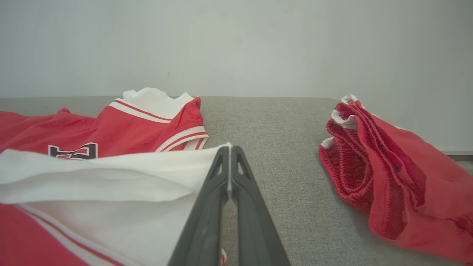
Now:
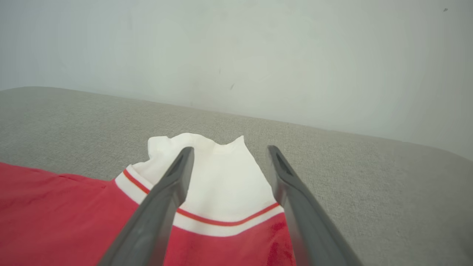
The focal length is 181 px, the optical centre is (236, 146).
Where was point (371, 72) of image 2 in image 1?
[275, 48]
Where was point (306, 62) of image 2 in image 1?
[225, 45]
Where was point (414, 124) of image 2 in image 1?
[316, 86]
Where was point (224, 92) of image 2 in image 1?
[160, 79]
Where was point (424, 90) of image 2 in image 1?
[316, 58]
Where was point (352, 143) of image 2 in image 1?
[260, 101]
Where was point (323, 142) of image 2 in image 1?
[238, 102]
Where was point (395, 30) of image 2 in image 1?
[285, 13]
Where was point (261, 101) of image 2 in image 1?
[195, 83]
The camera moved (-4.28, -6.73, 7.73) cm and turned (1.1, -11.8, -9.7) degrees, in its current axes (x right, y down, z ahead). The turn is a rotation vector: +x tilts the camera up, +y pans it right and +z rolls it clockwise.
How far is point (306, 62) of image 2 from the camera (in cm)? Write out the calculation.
In image 1: (225, 45)
Lens distortion: small
With the camera's turn undone = (225, 45) rotated by (-1.1, 11.8, 9.7) degrees = (279, 50)
Disparity in x = 279 - 306 = -27 px
Pixels from centre = 279 - 236 = 43 px
Depth = (focal length * move right - pixels from centre * move ahead) / disparity = (181 * (-4.28) - 43 * 7.73) / (-27) = (-774.68 - 332.39) / (-27) = -1107.07 / (-27) = 41.0 cm
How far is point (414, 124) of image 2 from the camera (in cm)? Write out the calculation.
In image 1: (316, 86)
Lens distortion: too large to triangulate
Estimated depth ≈ 40.6 cm
